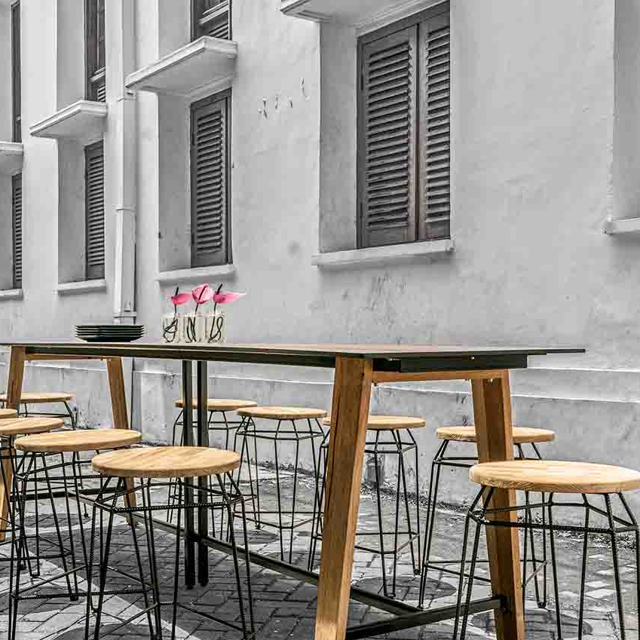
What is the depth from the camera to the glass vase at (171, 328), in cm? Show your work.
Edge pixels: (171, 314), (171, 343)
True size across the view: about 15.3 cm
Apparent size = 343 - 314 = 29 px
Focal length: about 1000 px
Depth = focal length * true size / apparent size = 1000 * 15.3 / 29 = 527.6 cm
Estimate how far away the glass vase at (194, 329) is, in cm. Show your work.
Edge pixels: (194, 312), (194, 343)
True size across the view: about 15.1 cm
Apparent size = 343 - 312 = 31 px
Depth = focal length * true size / apparent size = 1000 * 15.1 / 31 = 487.1 cm
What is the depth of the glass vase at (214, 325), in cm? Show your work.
Edge pixels: (215, 312), (215, 343)
True size across the view: about 15.1 cm
Apparent size = 343 - 312 = 31 px
Depth = focal length * true size / apparent size = 1000 * 15.1 / 31 = 487.1 cm
